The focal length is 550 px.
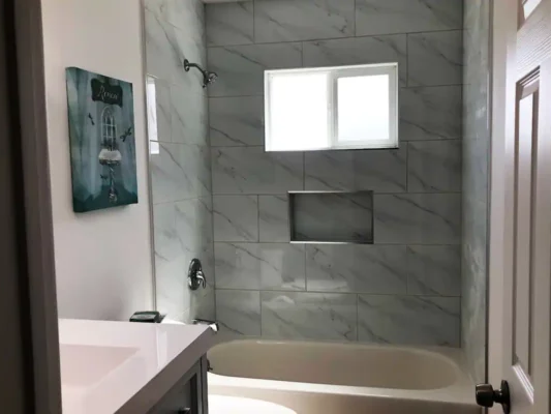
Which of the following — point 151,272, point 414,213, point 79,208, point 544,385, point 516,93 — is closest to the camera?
point 544,385

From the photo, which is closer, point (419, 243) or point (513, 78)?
point (513, 78)

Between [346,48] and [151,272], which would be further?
[346,48]

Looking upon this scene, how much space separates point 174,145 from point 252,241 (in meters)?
0.84

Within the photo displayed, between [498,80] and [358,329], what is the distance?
1.75 metres

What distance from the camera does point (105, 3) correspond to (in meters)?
2.25

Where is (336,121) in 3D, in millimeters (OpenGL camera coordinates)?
(374, 523, -3356)

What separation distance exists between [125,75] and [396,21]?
1.56 m

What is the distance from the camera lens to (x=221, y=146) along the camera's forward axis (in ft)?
11.1

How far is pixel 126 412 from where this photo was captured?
1.07m

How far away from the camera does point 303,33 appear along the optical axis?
3206mm

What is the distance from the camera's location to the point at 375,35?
3.11 m

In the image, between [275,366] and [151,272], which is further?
[275,366]

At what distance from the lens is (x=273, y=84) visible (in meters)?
3.40

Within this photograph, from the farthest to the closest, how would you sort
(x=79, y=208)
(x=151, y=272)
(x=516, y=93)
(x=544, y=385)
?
(x=151, y=272) → (x=79, y=208) → (x=516, y=93) → (x=544, y=385)

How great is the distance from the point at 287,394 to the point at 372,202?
1222mm

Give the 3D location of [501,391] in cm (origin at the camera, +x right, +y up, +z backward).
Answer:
(52, -42, -125)

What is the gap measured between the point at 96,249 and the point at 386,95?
76.9 inches

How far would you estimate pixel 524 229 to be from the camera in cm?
109

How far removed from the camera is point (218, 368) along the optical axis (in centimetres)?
334

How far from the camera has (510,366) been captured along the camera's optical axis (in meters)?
1.23

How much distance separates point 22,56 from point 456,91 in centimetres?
284

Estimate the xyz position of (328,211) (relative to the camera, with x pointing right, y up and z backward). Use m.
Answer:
(0.32, -0.03, -3.33)
